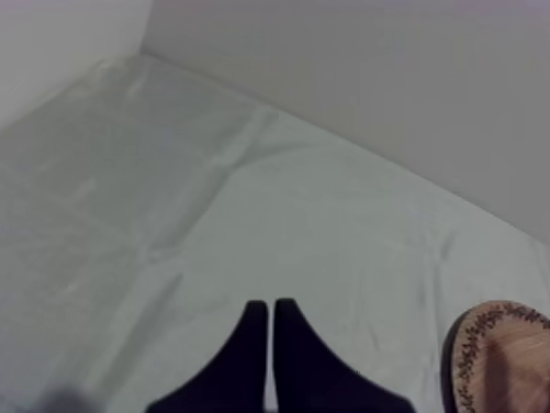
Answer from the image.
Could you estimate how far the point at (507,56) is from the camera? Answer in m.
I'd say 0.555 meters.
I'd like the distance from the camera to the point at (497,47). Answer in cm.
About 55.4 centimeters.
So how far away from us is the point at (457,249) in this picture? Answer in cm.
The camera is 54.2 centimeters from the point at (457,249).
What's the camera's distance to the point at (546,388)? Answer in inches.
Its depth is about 14.7 inches.
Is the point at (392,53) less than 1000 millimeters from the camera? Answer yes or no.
Yes
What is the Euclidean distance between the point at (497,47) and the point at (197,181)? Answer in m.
Looks like 0.489 meters.
